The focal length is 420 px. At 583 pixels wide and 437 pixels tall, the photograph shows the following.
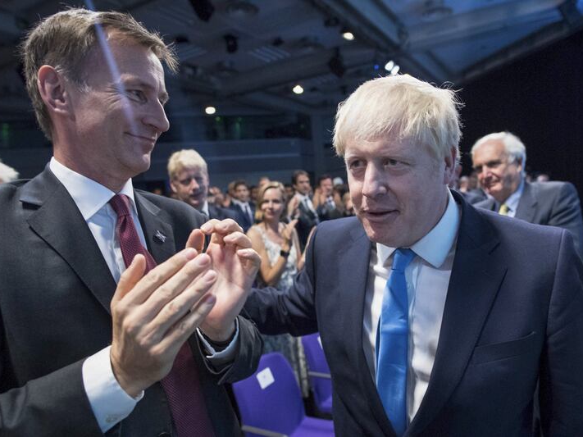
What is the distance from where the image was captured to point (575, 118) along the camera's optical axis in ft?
31.9

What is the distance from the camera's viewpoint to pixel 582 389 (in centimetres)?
103

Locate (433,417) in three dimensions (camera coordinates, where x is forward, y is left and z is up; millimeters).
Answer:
(1031, -343, -483)

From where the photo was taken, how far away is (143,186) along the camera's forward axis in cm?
1431

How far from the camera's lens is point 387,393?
1.13 meters

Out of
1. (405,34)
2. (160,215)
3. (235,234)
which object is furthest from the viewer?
(405,34)

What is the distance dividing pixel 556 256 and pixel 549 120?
35.6 ft

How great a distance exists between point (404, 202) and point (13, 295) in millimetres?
904

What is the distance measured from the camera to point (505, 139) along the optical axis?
3.18 metres

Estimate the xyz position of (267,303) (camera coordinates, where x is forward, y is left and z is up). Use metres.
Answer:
(1.45, 0.08, -0.29)

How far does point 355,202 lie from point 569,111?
10.9 m

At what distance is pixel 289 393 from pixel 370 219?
1655 mm

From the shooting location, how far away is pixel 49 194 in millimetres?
958

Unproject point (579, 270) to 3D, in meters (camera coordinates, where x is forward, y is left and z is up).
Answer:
(1.11, -0.74, -0.13)

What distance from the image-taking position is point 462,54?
10.9 metres

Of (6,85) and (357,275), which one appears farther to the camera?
(6,85)

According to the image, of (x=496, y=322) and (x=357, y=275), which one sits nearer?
(x=496, y=322)

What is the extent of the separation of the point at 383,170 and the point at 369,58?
416 inches

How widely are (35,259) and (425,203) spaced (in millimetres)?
926

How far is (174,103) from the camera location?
12.8 metres

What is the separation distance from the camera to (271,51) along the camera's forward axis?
33.0ft

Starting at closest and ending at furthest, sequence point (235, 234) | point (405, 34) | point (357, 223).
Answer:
point (235, 234)
point (357, 223)
point (405, 34)

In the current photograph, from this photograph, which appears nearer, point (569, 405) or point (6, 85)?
point (569, 405)
